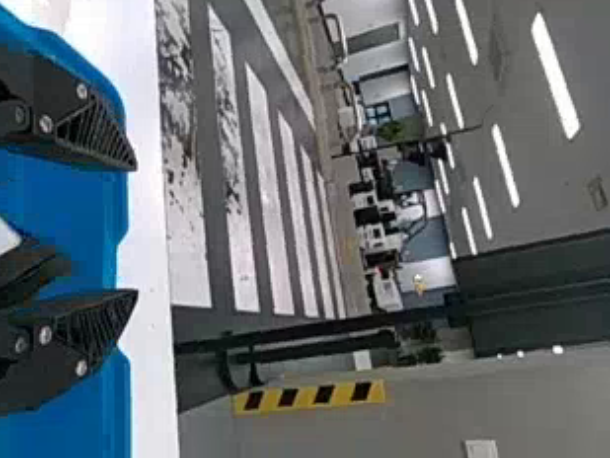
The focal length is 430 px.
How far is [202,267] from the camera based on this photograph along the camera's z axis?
2234mm

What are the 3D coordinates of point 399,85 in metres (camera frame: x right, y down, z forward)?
(1.863, -2.847, 8.632)

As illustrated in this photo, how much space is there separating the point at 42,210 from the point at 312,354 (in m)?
2.100

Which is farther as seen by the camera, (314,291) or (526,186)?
(526,186)

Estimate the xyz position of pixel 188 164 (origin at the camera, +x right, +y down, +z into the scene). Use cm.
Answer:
(-63.8, -35.1, 229.9)

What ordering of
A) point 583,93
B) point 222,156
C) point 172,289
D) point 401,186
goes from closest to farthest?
point 172,289 < point 222,156 < point 583,93 < point 401,186

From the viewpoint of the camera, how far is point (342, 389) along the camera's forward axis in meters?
2.158

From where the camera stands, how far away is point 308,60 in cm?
709.4

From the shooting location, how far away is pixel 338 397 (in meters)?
2.149

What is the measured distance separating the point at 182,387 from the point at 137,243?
160.3cm

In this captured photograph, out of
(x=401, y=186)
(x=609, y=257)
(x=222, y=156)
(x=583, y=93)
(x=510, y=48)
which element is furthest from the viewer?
(x=401, y=186)

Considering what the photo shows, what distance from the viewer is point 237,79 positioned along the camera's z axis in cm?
345.0

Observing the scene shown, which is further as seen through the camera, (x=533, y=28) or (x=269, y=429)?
(x=533, y=28)

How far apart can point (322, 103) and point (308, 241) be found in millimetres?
3176

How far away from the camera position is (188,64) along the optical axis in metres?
2.539

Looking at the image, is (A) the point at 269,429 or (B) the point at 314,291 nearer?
(A) the point at 269,429

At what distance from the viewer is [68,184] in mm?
297

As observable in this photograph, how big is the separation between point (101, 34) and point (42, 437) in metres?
0.395

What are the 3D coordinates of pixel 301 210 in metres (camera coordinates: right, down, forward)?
(-0.054, -0.209, 4.778)

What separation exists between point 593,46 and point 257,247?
3.074 meters

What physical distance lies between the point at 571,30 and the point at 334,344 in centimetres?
346.2

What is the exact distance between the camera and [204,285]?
221.3 cm

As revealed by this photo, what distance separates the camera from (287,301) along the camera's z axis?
11.856ft
